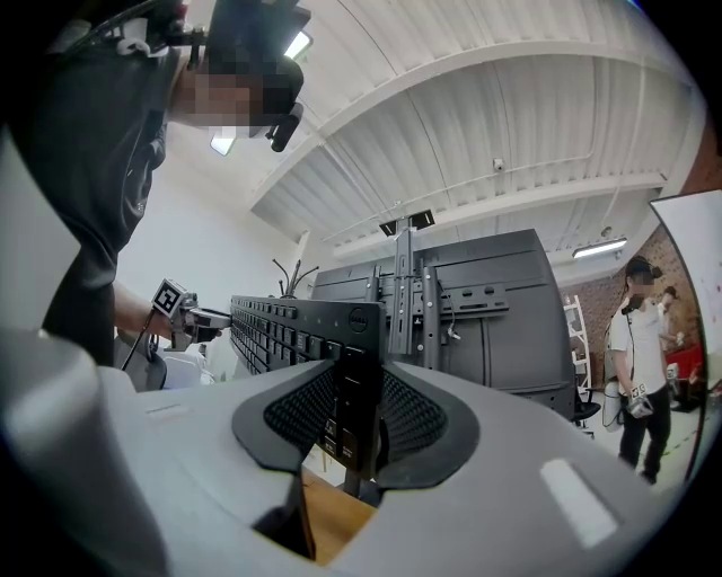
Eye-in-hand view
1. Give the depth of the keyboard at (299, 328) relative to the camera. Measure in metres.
approximately 0.13 meters
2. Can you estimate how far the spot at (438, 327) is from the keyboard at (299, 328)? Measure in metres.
approximately 0.42 meters
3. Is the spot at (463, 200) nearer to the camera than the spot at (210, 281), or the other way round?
the spot at (210, 281)
